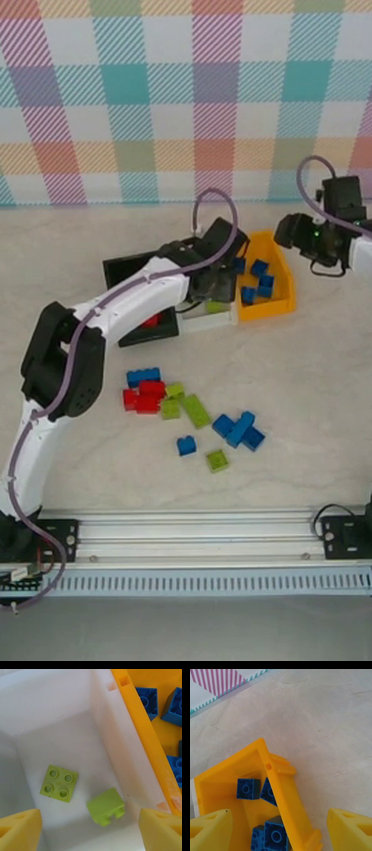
the orange bin @ <284, 790> sideways correction: right: 7 millimetres
TCP approach offset of the orange bin @ <284, 790>: 66 millimetres
